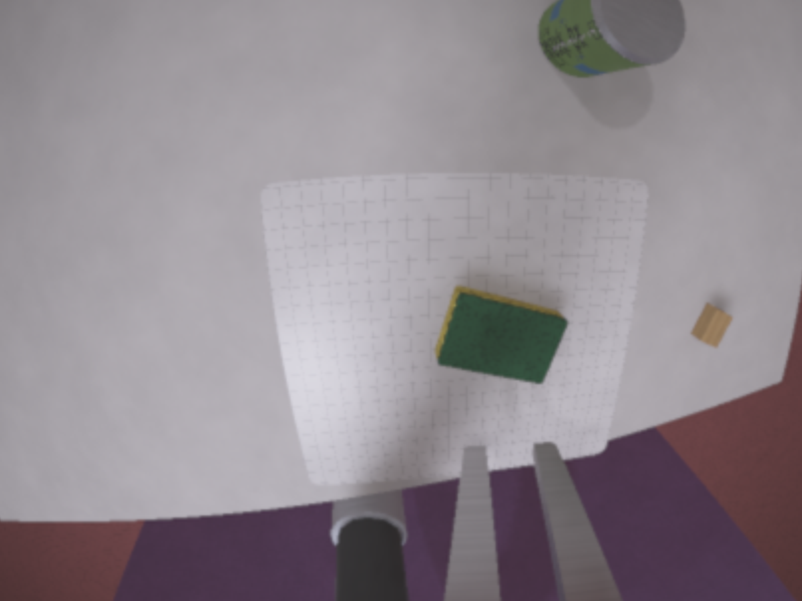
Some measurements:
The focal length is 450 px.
> The gripper should point straight at the can. How far must it move in each in-plane direction in centimetres? No need to be exact. Digits only. Use signs: + is right and up.
[8, 16]
> Straight-line distance, gripper fingertips to the sponge at (498, 335) in centimetres? No need to be exact. Digits only.
26
> what move, relative to the hand itself, reaches the spot at (663, 10)
(in centimetres) No need to be exact. Digits only. Count right and up and forward as positive.
[12, 17, 19]
> Looking at the wrist feed, should the fingers be moved up or down to point at the spot at (711, 42)?
up
